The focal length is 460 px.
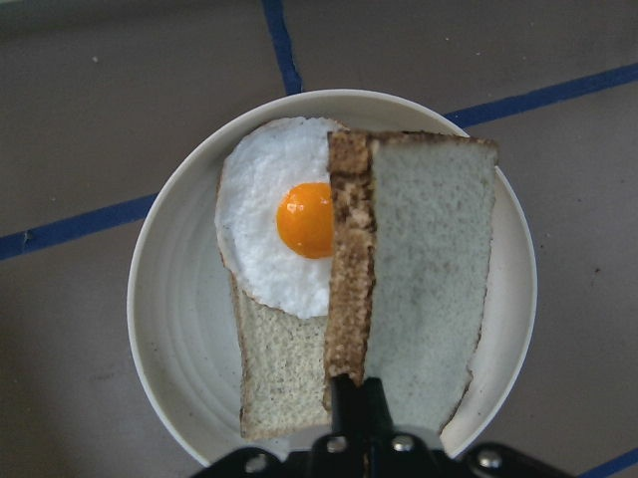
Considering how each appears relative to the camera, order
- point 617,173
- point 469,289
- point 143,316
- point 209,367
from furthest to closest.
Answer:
1. point 617,173
2. point 209,367
3. point 143,316
4. point 469,289

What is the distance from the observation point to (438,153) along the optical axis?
0.498 ft

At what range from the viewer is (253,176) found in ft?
0.669

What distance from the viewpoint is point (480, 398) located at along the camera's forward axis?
24.4 centimetres

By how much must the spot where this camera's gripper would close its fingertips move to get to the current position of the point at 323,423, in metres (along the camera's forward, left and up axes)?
(0.065, 0.011, -0.032)

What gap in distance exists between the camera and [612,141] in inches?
10.73

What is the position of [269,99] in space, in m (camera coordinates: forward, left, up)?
(0.228, 0.025, 0.069)

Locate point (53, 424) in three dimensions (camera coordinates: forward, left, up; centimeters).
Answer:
(22.0, 12.8, -8.9)

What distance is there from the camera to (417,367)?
0.541 feet

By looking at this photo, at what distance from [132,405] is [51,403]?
3.6 centimetres

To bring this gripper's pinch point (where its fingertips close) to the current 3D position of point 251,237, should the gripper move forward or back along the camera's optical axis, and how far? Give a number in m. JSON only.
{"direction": "forward", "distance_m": 0.045}

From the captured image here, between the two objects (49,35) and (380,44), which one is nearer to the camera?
(49,35)

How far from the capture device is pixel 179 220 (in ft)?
0.671

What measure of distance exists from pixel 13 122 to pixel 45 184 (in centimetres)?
3.0

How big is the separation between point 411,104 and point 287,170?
6.5 centimetres

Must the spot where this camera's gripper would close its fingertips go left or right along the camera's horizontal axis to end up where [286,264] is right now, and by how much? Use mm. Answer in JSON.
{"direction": "left", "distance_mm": 27}

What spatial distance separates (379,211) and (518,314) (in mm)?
140

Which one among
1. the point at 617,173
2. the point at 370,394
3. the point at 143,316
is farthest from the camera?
the point at 617,173

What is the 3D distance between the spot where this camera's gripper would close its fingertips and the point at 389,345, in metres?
0.026

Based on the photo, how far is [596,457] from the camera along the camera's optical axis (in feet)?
0.953

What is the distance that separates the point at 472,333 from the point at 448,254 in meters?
0.039

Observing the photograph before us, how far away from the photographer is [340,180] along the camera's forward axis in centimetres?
14.0

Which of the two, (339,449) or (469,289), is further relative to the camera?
(469,289)

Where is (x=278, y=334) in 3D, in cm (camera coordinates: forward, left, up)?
(21.9, 2.0, -4.5)

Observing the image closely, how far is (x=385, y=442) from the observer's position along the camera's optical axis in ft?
0.374

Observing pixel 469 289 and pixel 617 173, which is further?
pixel 617 173

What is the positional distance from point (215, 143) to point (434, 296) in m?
0.111
